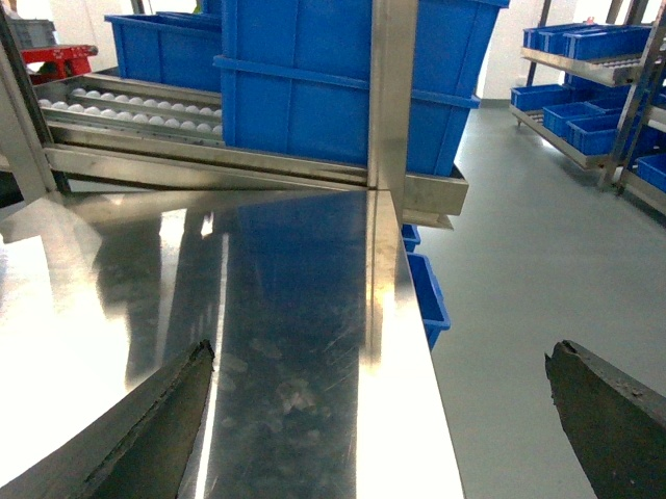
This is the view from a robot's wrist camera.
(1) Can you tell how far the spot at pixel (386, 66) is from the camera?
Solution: 64.3 cm
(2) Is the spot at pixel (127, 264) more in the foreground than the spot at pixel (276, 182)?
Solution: yes
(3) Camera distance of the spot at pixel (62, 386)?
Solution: 35.7 cm
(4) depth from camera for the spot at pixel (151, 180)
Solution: 75.9 cm
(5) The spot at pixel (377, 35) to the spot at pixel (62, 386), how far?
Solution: 60.1 cm
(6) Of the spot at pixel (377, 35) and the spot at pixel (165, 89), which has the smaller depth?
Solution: the spot at pixel (377, 35)
